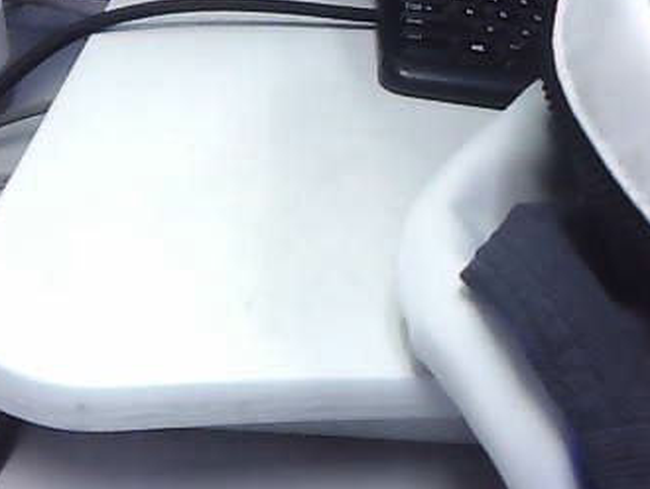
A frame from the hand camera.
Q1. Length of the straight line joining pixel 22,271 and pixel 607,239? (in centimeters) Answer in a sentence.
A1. Between pixel 22,271 and pixel 607,239, the distance is 18.2 centimeters.

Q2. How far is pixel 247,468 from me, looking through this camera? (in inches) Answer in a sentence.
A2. The distance from the camera to pixel 247,468 is 11.7 inches.

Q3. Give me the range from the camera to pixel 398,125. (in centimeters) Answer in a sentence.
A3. Looking through the camera, pixel 398,125 is about 41.6 centimeters away.

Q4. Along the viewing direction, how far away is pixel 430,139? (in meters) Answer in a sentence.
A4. The z-distance from the camera to pixel 430,139 is 0.409 meters.

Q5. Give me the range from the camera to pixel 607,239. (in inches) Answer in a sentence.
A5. Pixel 607,239 appears at a camera distance of 9.5 inches.

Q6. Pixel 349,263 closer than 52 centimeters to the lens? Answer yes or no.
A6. yes

